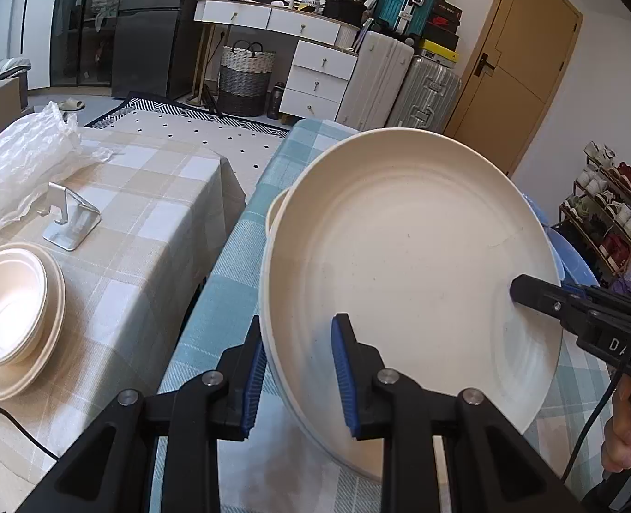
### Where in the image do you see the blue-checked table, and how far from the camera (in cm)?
216,311, 22.9cm

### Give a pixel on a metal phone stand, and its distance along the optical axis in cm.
73,224, 33.7cm

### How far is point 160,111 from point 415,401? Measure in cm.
~230.3cm

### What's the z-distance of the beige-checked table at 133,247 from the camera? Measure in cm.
~36.1cm

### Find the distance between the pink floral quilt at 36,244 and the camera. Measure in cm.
can't see any pink floral quilt

